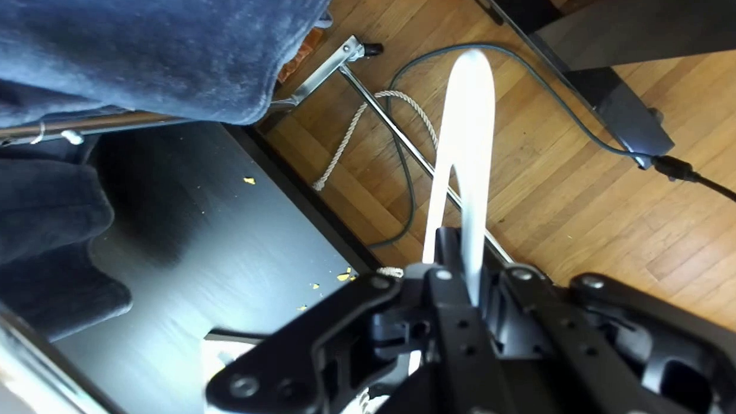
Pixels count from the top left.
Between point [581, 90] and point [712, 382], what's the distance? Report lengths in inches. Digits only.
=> 32.3
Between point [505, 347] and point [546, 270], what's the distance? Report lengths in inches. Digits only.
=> 38.7
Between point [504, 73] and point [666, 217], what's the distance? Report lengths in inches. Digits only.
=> 19.4
